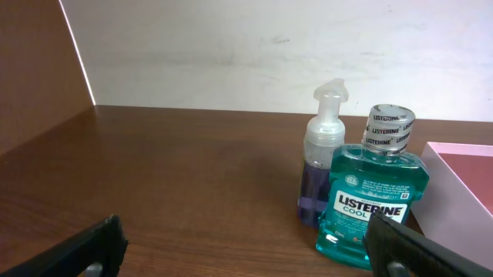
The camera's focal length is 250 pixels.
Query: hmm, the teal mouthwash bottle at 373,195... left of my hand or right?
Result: right
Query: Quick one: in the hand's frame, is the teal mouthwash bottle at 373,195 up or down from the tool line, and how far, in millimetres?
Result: 67 millimetres down
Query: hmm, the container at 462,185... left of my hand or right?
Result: right
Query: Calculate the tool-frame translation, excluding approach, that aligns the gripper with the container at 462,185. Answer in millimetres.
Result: 207 millimetres right and 72 millimetres down
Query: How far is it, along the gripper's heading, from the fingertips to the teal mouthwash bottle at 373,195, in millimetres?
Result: approximately 102 millimetres
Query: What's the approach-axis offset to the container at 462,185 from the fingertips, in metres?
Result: approximately 0.124 metres
